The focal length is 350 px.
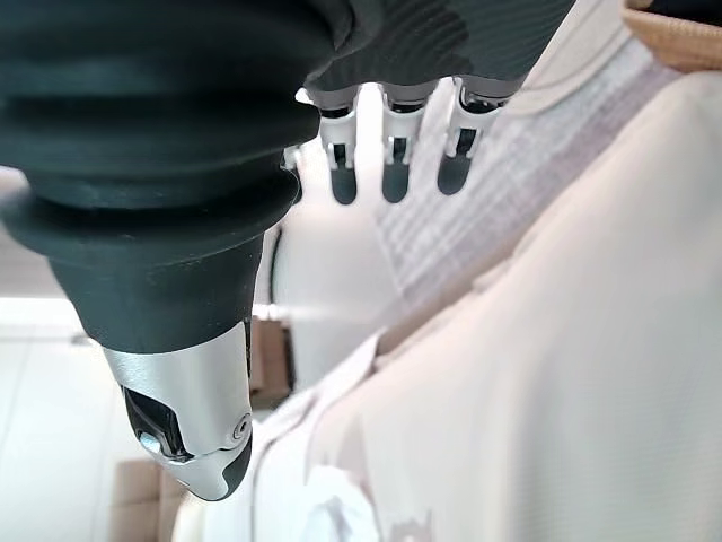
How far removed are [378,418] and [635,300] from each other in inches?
10.24

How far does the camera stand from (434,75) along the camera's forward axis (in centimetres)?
9.5

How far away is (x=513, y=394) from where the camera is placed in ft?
0.87

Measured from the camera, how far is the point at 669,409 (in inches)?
8.27

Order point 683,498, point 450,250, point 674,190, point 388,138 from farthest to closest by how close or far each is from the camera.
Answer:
point 450,250
point 674,190
point 683,498
point 388,138

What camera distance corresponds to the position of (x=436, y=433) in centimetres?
31.3

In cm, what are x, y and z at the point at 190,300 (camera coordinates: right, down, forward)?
(-2.8, 0.2, 6.4)

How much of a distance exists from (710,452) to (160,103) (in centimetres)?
29.9

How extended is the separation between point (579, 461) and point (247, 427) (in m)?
0.23

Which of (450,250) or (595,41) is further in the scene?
(450,250)

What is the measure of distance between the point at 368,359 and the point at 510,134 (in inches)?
22.69

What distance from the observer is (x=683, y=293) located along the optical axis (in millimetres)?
243

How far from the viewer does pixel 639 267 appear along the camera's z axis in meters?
0.26

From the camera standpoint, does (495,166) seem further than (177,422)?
Yes

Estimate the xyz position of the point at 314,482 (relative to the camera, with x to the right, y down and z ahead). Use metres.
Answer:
(-0.040, 0.241, 0.438)

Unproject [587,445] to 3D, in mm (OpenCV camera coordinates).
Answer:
(154, 101, 227)

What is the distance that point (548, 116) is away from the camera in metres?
0.70

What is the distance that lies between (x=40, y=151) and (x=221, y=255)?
0.03 m

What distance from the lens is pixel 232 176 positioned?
59 millimetres

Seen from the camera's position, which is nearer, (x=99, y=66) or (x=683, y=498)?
(x=99, y=66)

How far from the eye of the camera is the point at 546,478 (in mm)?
237

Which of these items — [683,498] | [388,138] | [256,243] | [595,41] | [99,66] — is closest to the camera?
[99,66]

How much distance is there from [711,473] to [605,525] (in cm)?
6.5
